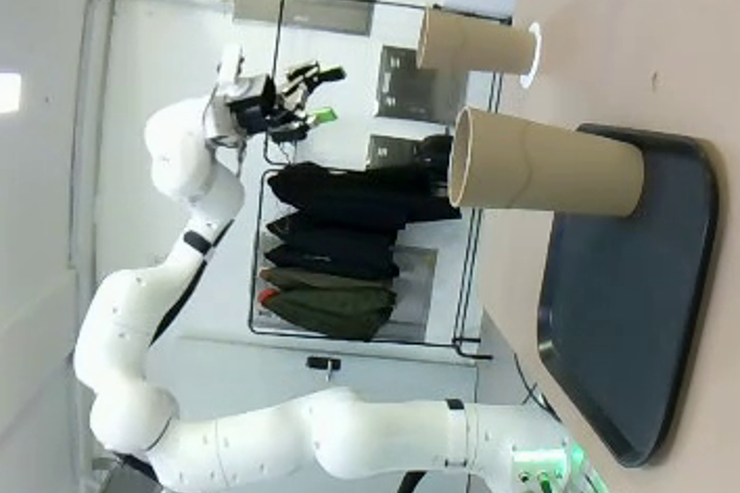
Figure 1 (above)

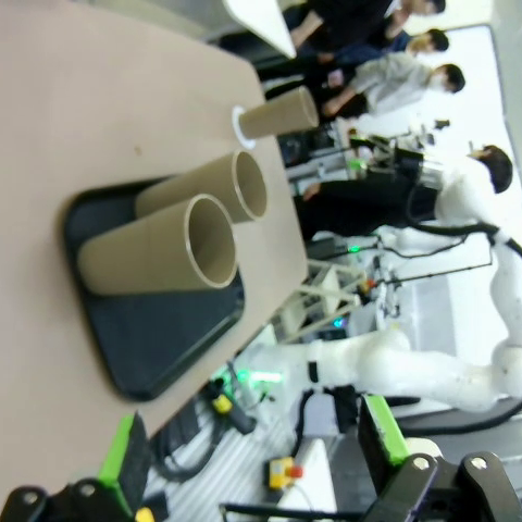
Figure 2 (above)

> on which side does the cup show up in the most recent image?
left
